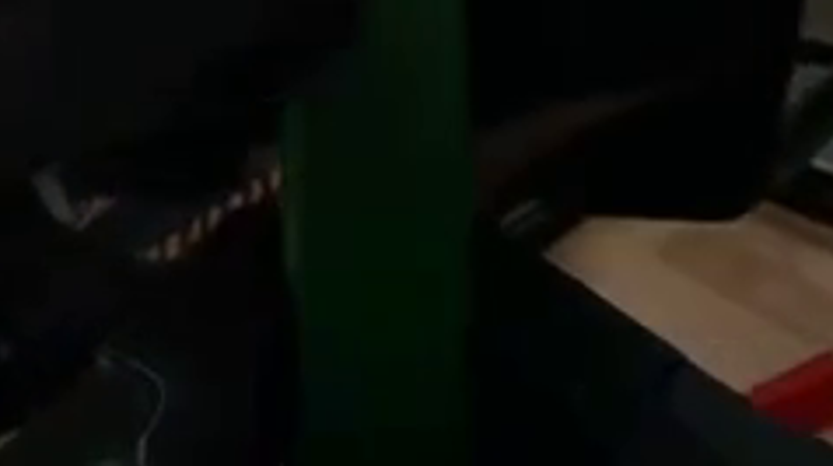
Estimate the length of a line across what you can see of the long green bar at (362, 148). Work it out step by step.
Actual size ≈ 1.4 cm
Endpoints: (285, 148), (470, 148)
Apparent size = 470 - 285 = 185 px
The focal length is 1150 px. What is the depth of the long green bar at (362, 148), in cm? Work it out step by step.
Distance from the camera = focal length × actual size / apparent size = 1150 × 1.4 / 185 = 8.7 cm
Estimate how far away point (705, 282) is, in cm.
60.7
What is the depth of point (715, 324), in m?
0.57
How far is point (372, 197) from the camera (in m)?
0.09
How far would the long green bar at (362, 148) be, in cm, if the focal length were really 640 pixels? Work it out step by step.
Distance from the camera = focal length × actual size / apparent size = 640 × 1.4 / 185 = 4.8 cm
